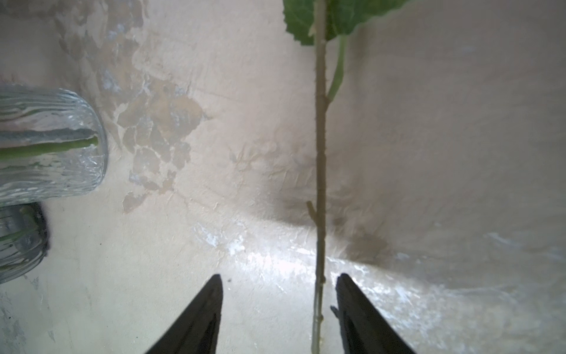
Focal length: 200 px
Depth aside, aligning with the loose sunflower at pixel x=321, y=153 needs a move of 21 millimetres right and 50 millimetres up.
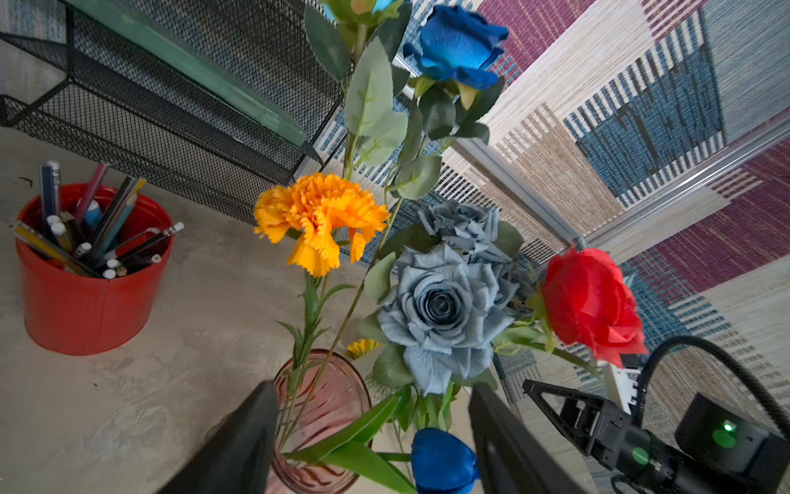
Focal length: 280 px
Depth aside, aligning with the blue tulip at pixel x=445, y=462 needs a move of 39 millimetres right and 106 millimetres down.
